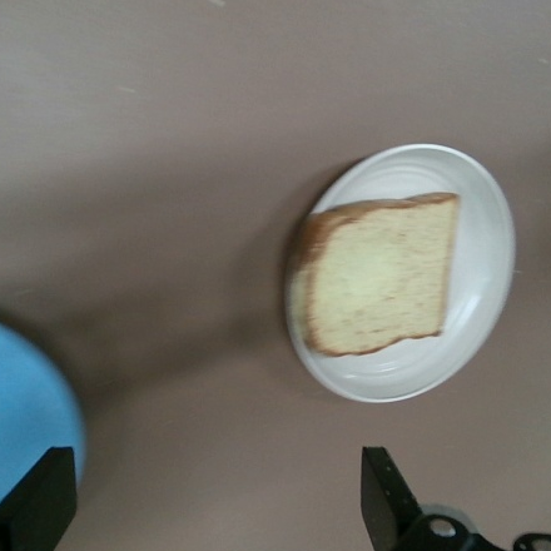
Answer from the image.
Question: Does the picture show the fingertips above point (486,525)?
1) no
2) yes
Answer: 2

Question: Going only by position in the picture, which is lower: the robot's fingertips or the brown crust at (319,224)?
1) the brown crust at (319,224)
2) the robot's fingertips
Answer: 2

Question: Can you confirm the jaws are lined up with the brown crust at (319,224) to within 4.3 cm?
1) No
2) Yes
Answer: 1

